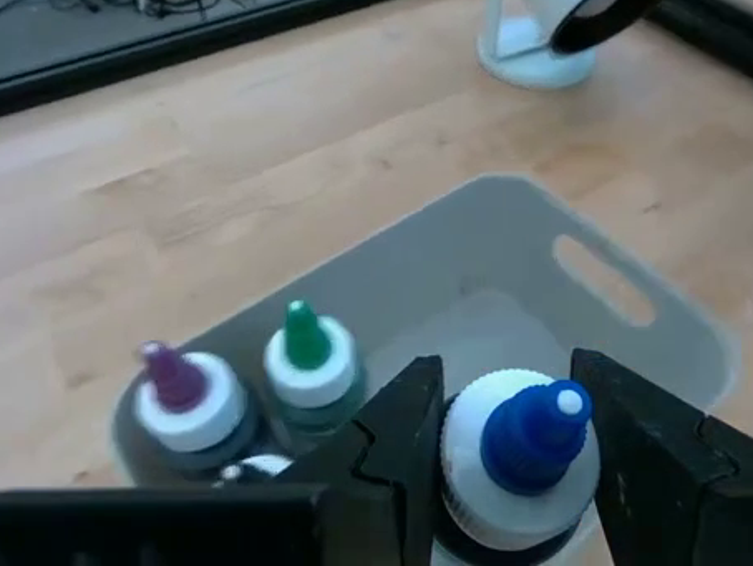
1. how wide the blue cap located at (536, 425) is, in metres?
0.012
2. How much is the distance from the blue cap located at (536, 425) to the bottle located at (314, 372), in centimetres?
10.6
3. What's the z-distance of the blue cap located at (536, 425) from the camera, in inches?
2.8
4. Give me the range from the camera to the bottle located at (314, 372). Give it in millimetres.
162
